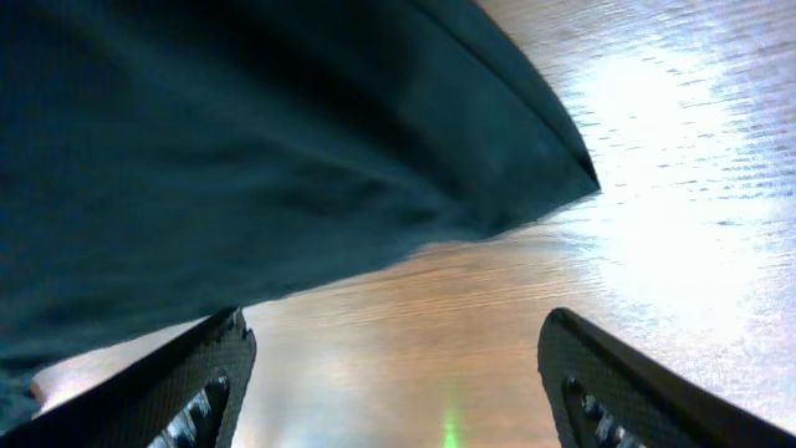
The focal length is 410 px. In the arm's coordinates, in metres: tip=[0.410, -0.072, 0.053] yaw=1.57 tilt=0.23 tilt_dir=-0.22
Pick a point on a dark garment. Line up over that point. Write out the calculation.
Dark garment: pixel (253, 142)
Spot straight below the gripper: (404, 209)
Offset right in the image ≈ -0.051 m
Offset up in the image ≈ 0.025 m
Image right, in the arm's axes = (cos(yaw), sin(yaw)) = (cos(1.57), sin(1.57)) = (0.001, 1.000)
Image up, in the arm's axes = (-sin(yaw), cos(yaw)) = (-1.000, 0.001)
Move = offset right × image right + offset up × image up = -0.051 × (0.001, 1.000) + 0.025 × (-1.000, 0.001) = (-0.025, -0.051) m
Goal = tip + move = (0.410, -0.072) + (-0.025, -0.051) = (0.385, -0.123) m
Distance to move = √((-0.025)² + (-0.051)²) = 0.057 m
Lined up before moving (within 0.02 m)? 0.057 ≥ 0.02, so no
